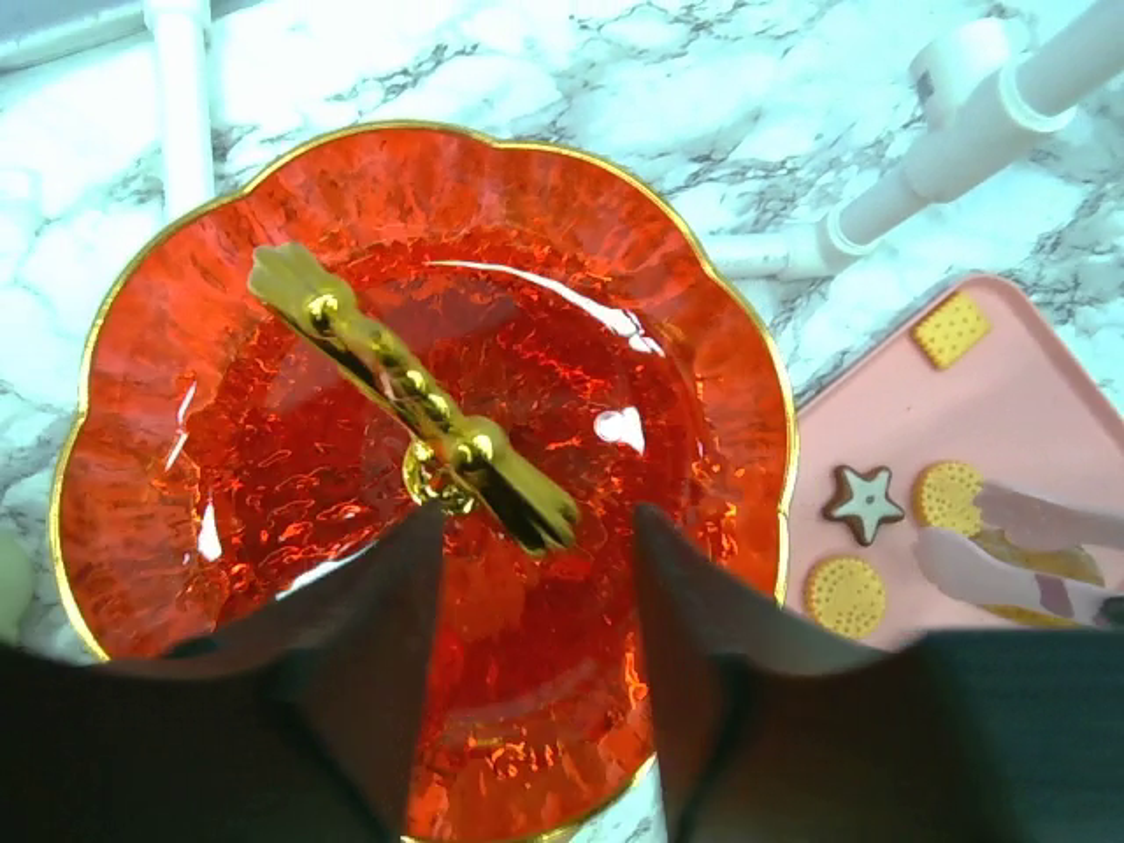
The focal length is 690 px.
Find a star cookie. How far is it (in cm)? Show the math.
Pixel: (864, 501)
Edges: (824, 506), (900, 506)
Apparent span = 900 − 824 = 76 px
Physical span ≈ 4.6 cm
Distance from the camera = focal length × physical span / apparent span = 690 × 4.6 / 76 = 41.8 cm
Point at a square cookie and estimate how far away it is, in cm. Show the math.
Pixel: (951, 329)
Edges: (934, 309), (968, 349)
Apparent span = √((968 − 934)² + (349 − 309)²) = 52 px
Physical span ≈ 3.3 cm
Distance from the camera = focal length × physical span / apparent span = 690 × 3.3 / 52 = 43.8 cm
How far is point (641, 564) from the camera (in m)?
0.122
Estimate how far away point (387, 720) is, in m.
0.100
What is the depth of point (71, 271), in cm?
38.0
